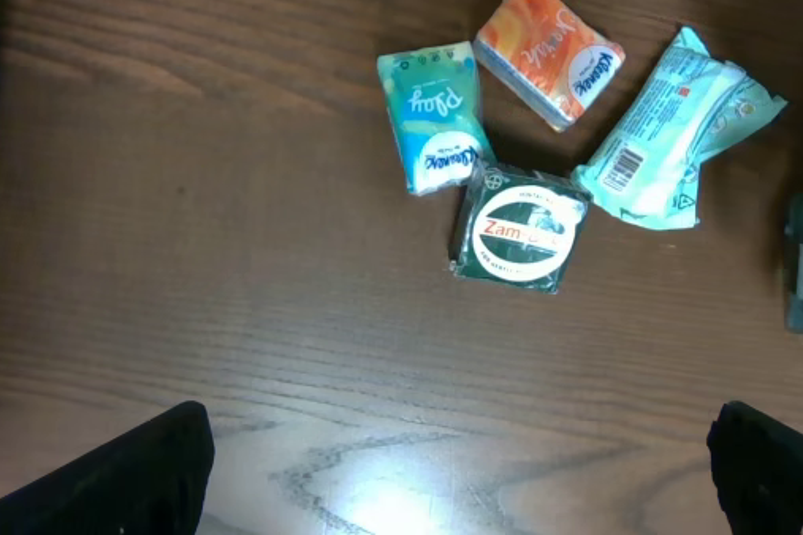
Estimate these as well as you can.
(1) How much should the hand move in the plane at right angles to the fingers to point right at the orange pack?
Solution: You'd go 0.045m right and 0.047m up.
(2) The teal packet near x=431, y=75, left or right of the fingertips, and how much?
Solution: Roughly 0.014m left.
(3) My hand camera: how far up or down to the teal packet near x=431, y=75 from my aim?
Solution: 0.036m up in the wrist view.
